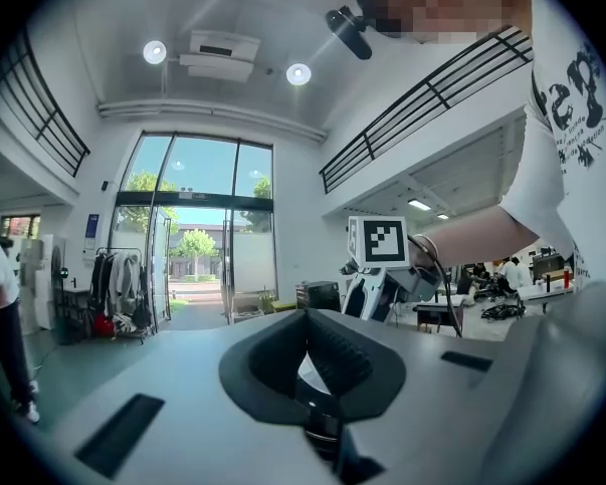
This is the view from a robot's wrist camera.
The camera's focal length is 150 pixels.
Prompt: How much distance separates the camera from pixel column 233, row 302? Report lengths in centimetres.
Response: 310.5 centimetres

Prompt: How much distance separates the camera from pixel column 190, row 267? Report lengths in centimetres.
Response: 318.5 centimetres

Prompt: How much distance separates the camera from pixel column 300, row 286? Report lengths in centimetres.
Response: 318.9 centimetres

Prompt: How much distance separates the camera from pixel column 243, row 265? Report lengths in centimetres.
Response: 354.1 centimetres

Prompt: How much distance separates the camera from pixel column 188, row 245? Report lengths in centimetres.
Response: 320.7 centimetres

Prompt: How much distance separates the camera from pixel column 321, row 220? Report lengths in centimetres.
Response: 434.7 centimetres

